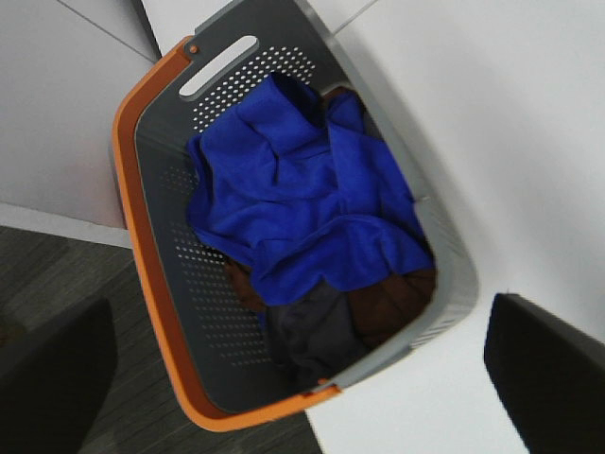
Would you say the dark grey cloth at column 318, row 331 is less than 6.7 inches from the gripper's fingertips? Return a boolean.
false

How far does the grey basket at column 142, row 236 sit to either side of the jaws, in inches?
left by 6.0

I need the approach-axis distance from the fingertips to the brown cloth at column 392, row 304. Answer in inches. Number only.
11.6

